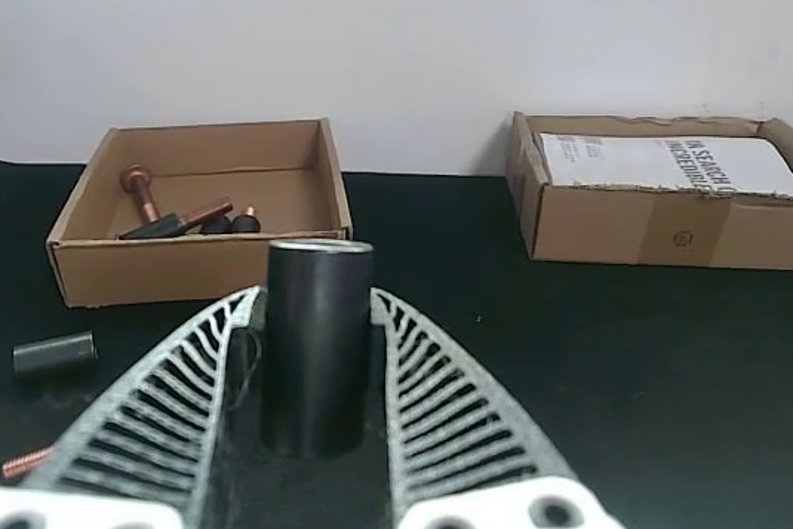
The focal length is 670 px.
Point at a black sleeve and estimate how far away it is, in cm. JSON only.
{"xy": [317, 354], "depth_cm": 11.9}
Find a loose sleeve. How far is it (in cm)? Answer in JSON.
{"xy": [55, 354], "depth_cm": 32.0}
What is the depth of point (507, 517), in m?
0.076
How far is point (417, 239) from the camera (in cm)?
42.8
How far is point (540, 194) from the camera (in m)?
0.384
